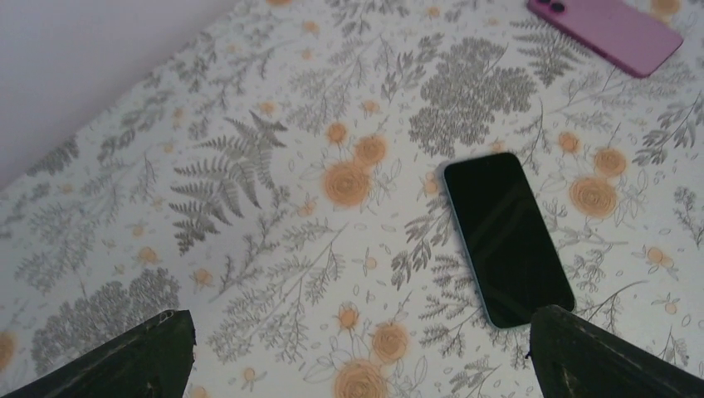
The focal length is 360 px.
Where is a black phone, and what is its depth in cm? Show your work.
Pixel: (511, 253)
Edge pixels: (466, 251), (545, 225)
Apparent size = sqrt((545 - 466)^2 + (251 - 225)^2) = 83 px
Actual size ≈ 7.2 cm
Depth = focal length * actual size / apparent size = 360 * 7.2 / 83 = 31.2 cm
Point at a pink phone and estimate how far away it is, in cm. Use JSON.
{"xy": [632, 39], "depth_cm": 36.7}
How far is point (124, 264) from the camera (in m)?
0.323
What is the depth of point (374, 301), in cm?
29.8
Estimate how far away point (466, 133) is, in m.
0.348
